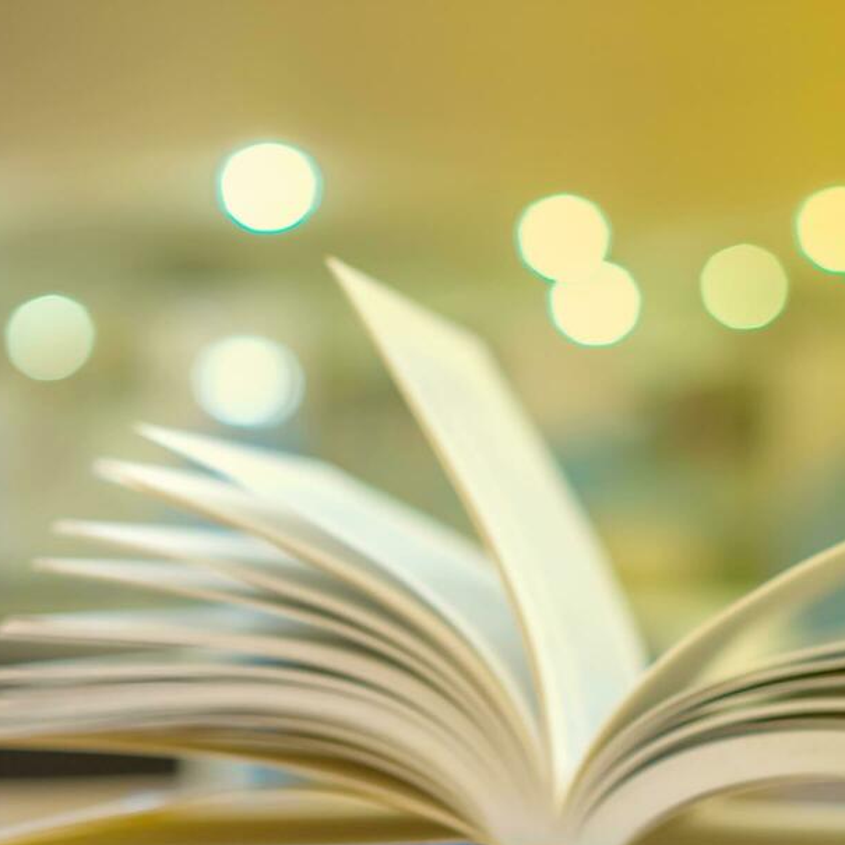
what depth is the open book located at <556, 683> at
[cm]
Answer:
56 cm
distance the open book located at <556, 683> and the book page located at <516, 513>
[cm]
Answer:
6 cm
